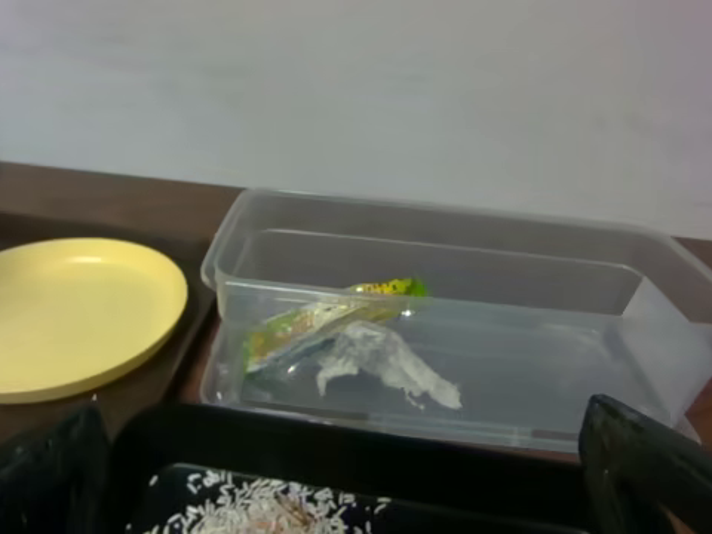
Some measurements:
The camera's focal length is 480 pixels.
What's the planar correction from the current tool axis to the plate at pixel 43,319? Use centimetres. left: 21.8 cm and down: 11.4 cm
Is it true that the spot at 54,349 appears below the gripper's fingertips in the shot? no
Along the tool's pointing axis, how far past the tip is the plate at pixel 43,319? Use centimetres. around 23.4 cm
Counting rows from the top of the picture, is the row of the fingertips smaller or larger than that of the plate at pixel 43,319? larger
